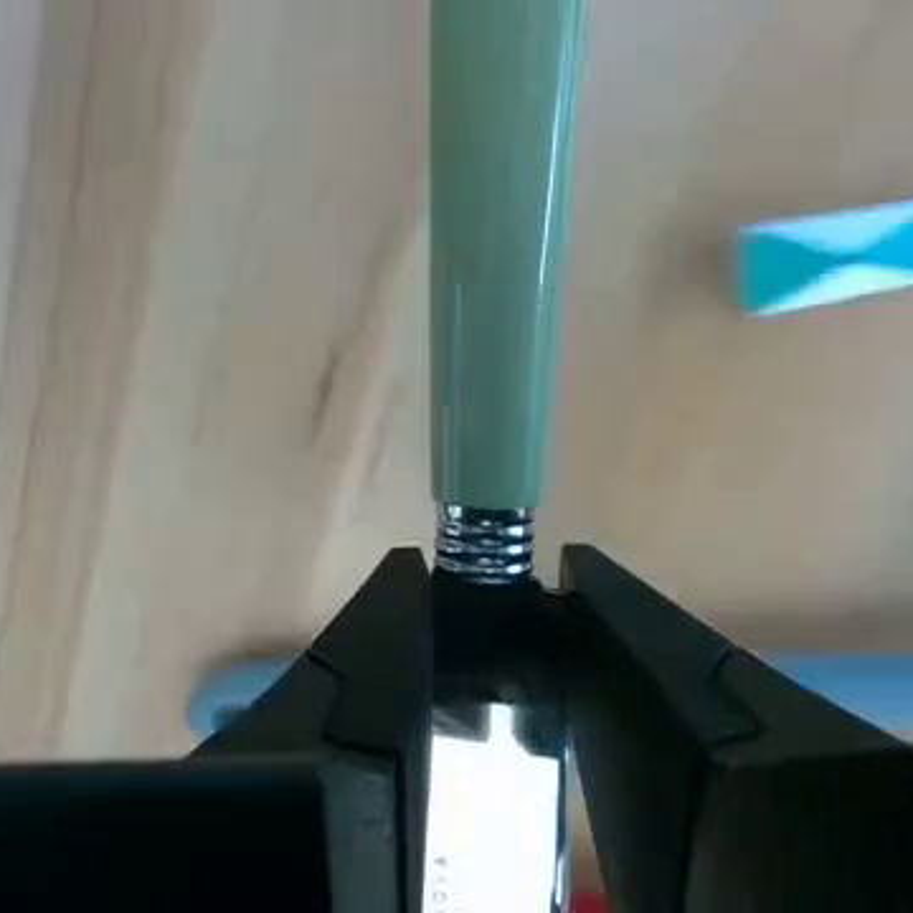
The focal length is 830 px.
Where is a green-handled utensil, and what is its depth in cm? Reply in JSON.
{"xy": [500, 280], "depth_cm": 8.1}
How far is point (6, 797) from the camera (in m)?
0.034
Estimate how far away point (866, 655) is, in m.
0.152
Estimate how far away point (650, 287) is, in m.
0.144
